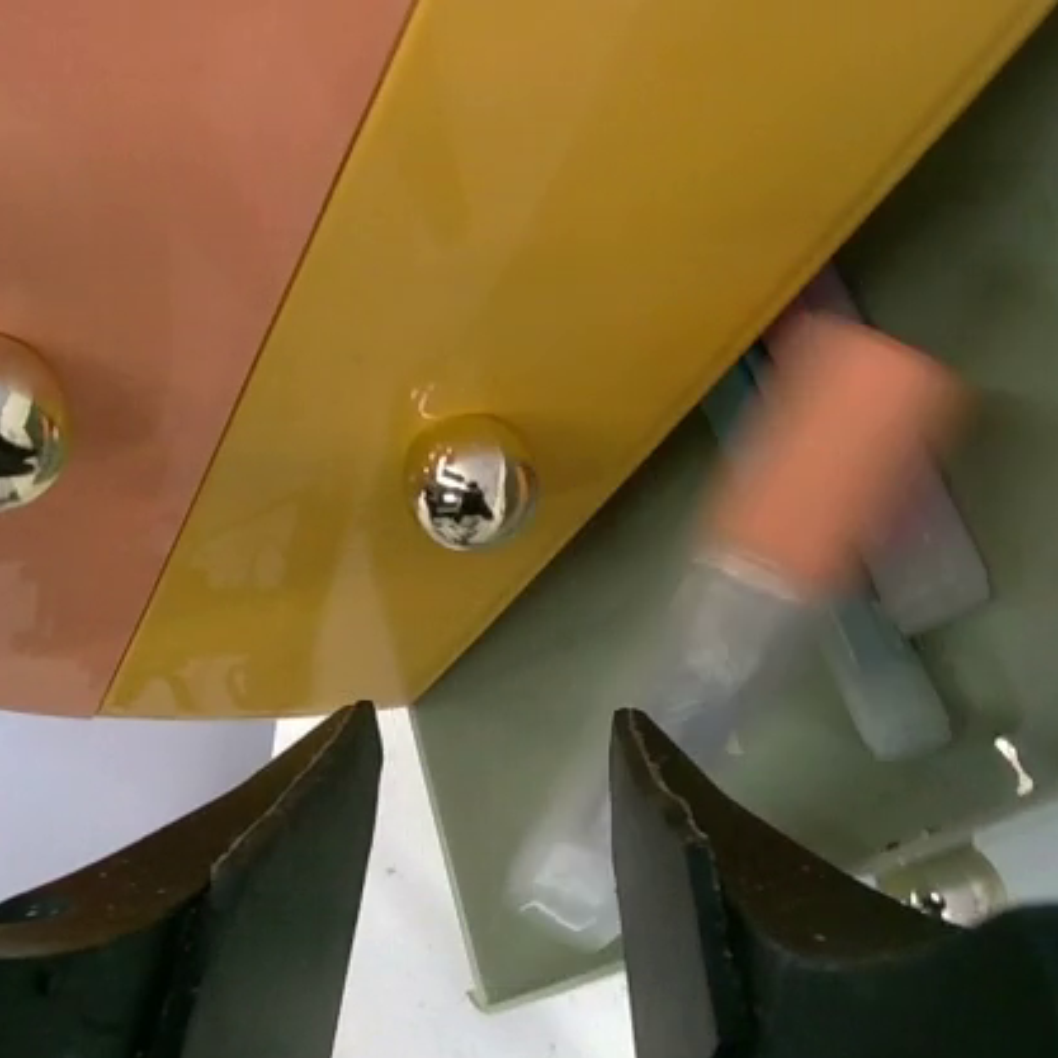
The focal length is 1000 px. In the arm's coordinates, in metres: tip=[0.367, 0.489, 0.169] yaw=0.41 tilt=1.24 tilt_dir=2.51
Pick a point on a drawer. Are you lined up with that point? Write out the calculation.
Drawer: at (92, 183)
Spot straight below the gripper: (975, 723)
Error right in the image ≈ 0.011 m (as if seen from straight overhead; perspective puts the point's pixel left of the landing spot)
Error up in the image ≈ 0.063 m
Image right, in the arm's axes = (cos(yaw), sin(yaw)) = (cos(0.41), sin(0.41)) = (0.917, 0.399)
Image up, in the arm's axes = (-sin(yaw), cos(yaw)) = (-0.399, 0.917)
Move = error right × image right + error up × image up = 0.011 × (0.917, 0.399) + 0.063 × (-0.399, 0.917) = (-0.015, 0.062) m
New position = tip + move = (0.367, 0.489) + (-0.015, 0.062) = (0.352, 0.551) m
Length of the move = √((-0.015)² + 0.062²) = 0.064 m
Lined up (within 0.02 m)? 0.064 ≥ 0.02, so no
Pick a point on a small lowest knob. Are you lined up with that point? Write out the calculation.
Small lowest knob: at (470, 468)
Spot straight below the gripper: (975, 723)
Error right in the image ≈ -0.010 m
Error up in the image ≈ 0.042 m
Image right, in the arm's axes = (cos(yaw), sin(yaw)) = (cos(0.41), sin(0.41)) = (0.917, 0.399)
Image up, in the arm's axes = (-sin(yaw), cos(yaw)) = (-0.399, 0.917)
Move = error right × image right + error up × image up = -0.010 × (0.917, 0.399) + 0.042 × (-0.399, 0.917) = (-0.026, 0.035) m
New position = tip + move = (0.367, 0.489) + (-0.026, 0.035) = (0.341, 0.524) m
Length of the move = √((-0.026)² + 0.035²) = 0.044 m
Lined up (within 0.02 m)? 0.044 ≥ 0.02, so no
